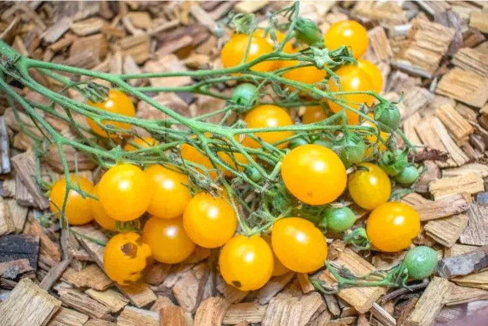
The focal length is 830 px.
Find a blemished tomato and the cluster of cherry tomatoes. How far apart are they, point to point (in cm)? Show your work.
Blemished tomato: pixel (313, 174), depth ~ 32.3 cm
Cluster of cherry tomatoes: pixel (218, 214), depth ~ 33.9 cm
Offset across the image ~ 4.1 cm
Depth offset = 33.9 - 32.3 = 1.6 cm
Distance = sqrt(offset across the image**2 + depth offset**2) = sqrt(4.1**2 + 1.6**2) = 4.4 cm
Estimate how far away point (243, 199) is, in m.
0.372
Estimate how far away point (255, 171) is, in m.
0.344
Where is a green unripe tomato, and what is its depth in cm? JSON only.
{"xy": [420, 262], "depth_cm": 34.2}
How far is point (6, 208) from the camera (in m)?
0.382
